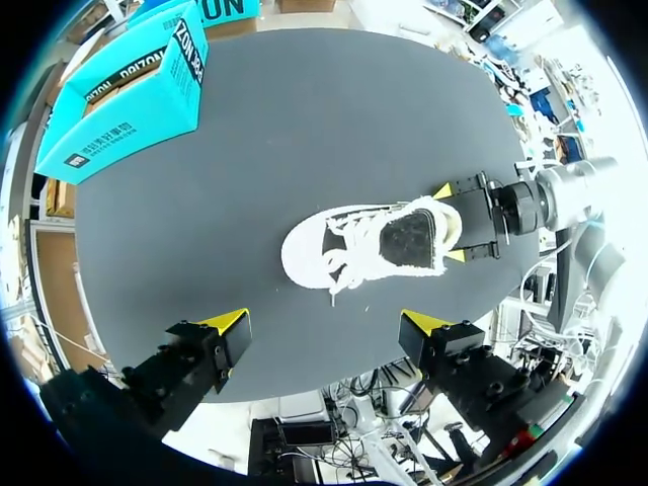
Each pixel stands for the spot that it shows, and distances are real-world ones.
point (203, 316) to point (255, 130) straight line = 28.6cm.
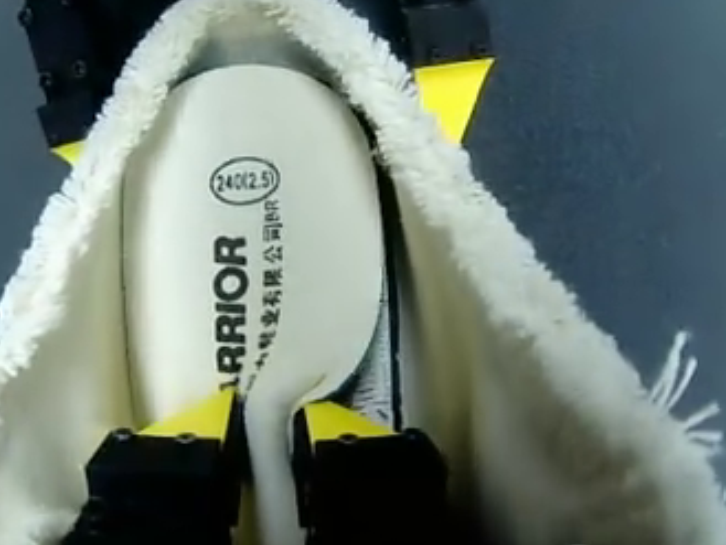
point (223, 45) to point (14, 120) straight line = 10.3cm.
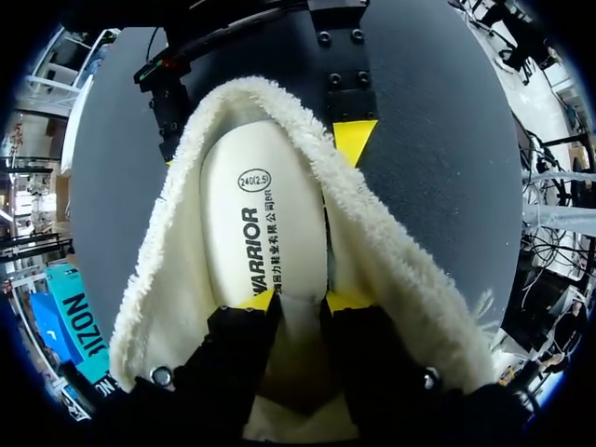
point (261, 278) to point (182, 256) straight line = 4.1cm.
